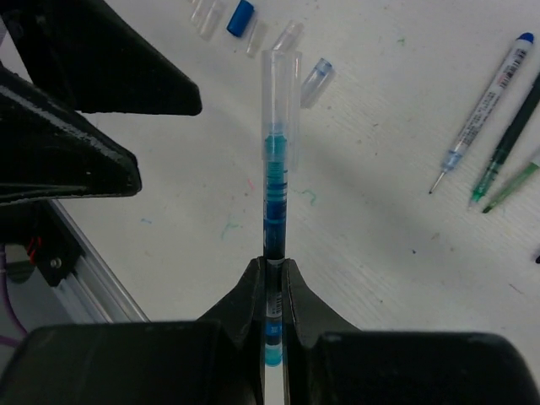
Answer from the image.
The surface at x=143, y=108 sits 0.145m from the camera.
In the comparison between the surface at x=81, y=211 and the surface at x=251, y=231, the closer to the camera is the surface at x=251, y=231.
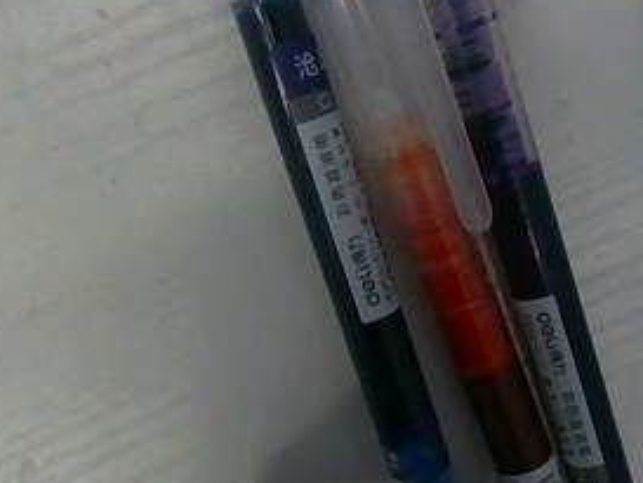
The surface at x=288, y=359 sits 0.148m from the camera.
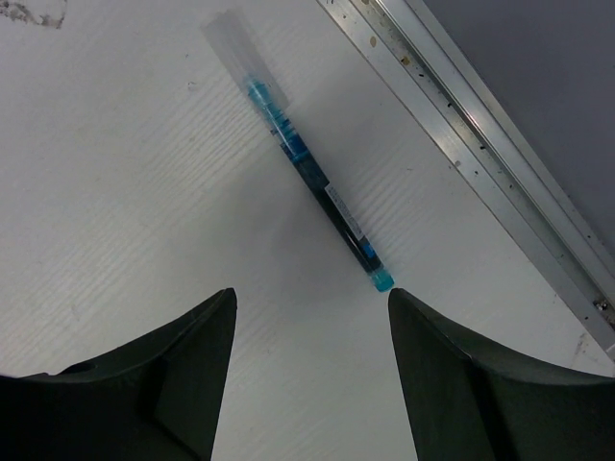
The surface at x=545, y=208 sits 0.203m from the camera.
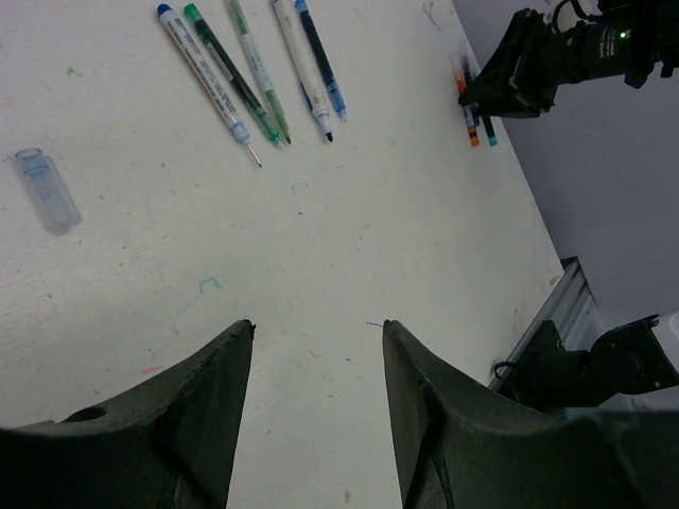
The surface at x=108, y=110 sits 0.246m from the camera.
